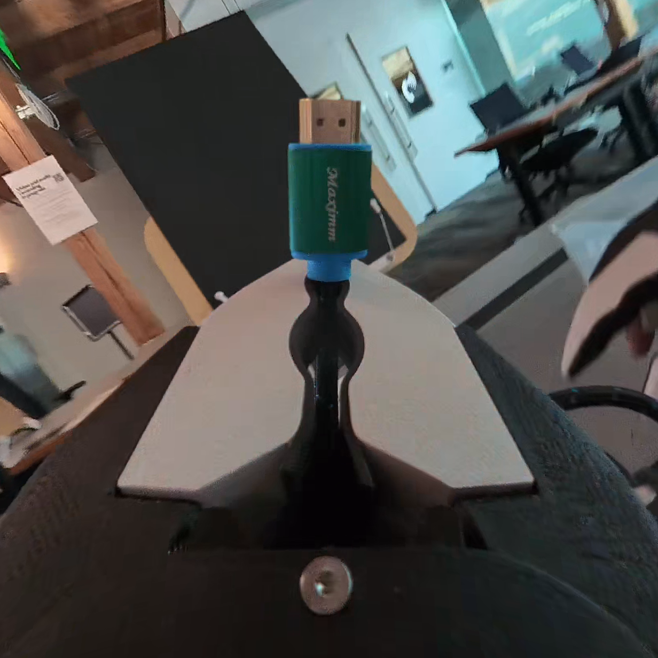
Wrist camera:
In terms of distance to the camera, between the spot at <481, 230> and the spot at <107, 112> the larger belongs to the spot at <481, 230>.
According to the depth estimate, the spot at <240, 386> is 0.082m from the camera.
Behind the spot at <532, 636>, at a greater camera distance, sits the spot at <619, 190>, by 0.517m.
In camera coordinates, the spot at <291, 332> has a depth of 0.094m.
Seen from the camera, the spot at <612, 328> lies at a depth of 0.222m.
